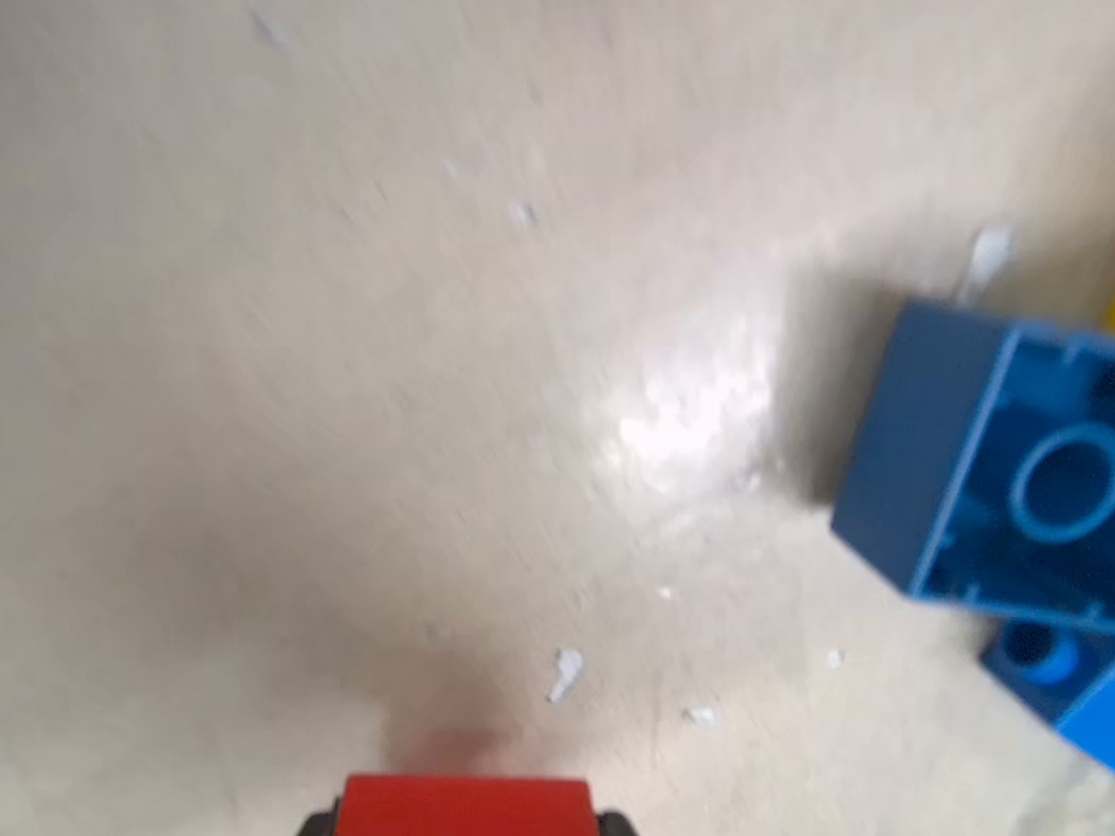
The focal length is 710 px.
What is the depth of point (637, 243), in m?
0.094
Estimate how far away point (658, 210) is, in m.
0.093
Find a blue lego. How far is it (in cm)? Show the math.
Position in the image: (1048, 449)
Edge pixels: (1020, 618), (1073, 332)
Size in pixels = sqrt((1073 - 1020)**2 + (618 - 332)**2) = 291 px
Actual size ~ 3.3 cm
Depth = focal length * actual size / size in pixels = 710 * 3.3 / 291 = 8.1 cm
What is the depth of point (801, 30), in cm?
8.7
